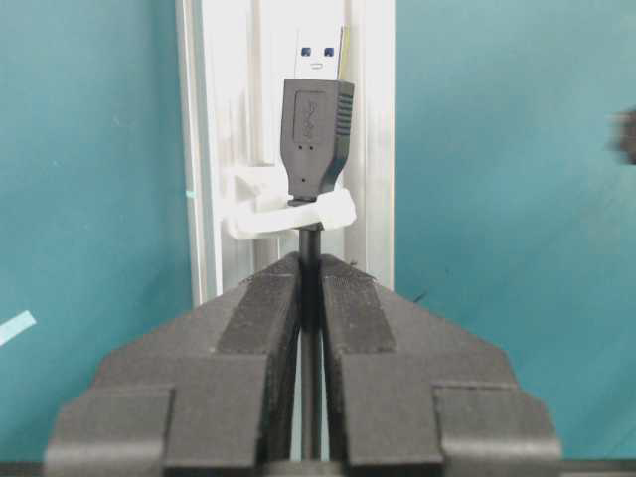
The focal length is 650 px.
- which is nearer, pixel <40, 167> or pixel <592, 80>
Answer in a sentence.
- Between pixel <40, 167> and pixel <592, 80>, the one more in the foreground is pixel <40, 167>.
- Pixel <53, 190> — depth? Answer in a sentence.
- Along the camera's viewing axis, pixel <53, 190> is 7.3 inches out.
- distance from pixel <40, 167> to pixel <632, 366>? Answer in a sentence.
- The distance of pixel <40, 167> from pixel <632, 366> is about 10.9 inches.
